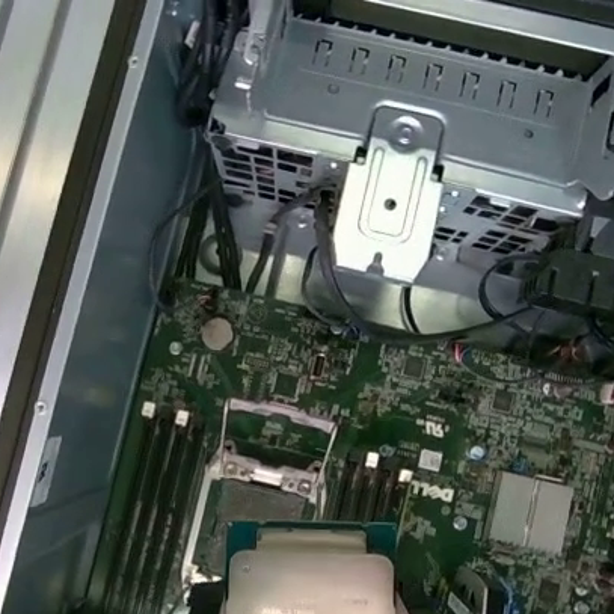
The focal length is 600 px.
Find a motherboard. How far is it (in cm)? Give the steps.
Location: (270, 418)
Edges: (120, 456), (605, 562)
Apparent size = √((605 - 120)² + (562 - 456)²) = 496 px
Actual size ≈ 30.2 cm
Distance from the camera = focal length × actual size / apparent size = 600 × 30.2 / 496 = 36.5 cm
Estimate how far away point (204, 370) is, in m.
0.37
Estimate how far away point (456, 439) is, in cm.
36.7
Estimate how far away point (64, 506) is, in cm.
29.2
